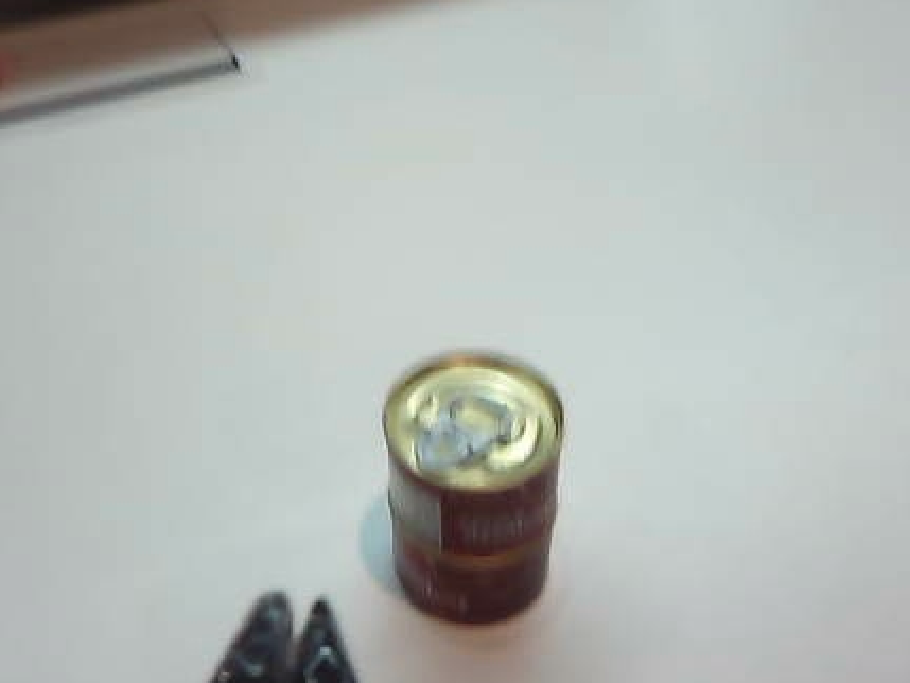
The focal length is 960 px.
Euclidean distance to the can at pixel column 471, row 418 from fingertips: 197 millimetres
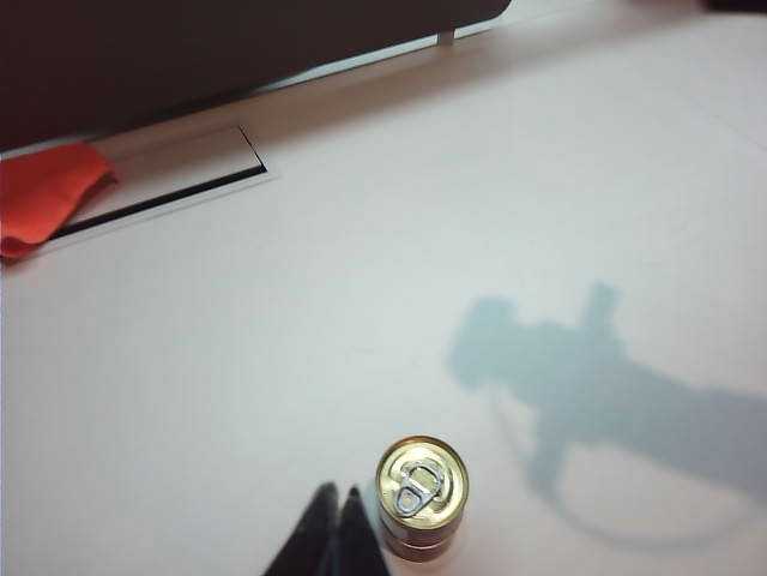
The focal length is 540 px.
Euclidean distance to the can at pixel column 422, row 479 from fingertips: 237 millimetres
